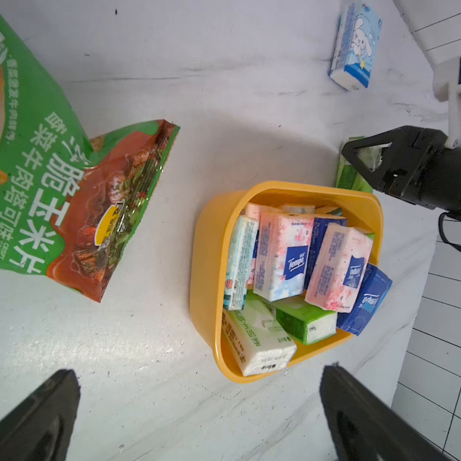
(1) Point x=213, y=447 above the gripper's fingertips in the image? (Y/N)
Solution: N
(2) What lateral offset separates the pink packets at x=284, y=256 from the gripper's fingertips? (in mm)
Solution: Right by 81 mm
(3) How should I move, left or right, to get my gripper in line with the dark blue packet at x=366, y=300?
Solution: Right
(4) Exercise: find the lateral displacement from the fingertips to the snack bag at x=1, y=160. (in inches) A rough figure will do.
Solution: Left by 4 in
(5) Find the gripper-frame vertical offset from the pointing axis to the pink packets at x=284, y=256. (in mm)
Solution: Down by 35 mm
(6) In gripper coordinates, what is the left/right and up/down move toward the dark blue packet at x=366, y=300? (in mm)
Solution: Right by 186 mm and down by 99 mm
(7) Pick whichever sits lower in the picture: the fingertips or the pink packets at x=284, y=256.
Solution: The fingertips
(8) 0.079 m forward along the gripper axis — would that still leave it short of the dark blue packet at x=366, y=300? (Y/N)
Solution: Y
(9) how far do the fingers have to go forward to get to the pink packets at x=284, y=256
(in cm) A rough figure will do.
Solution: 13 cm
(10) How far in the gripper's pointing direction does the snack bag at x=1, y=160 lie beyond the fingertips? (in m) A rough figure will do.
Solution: 0.06 m
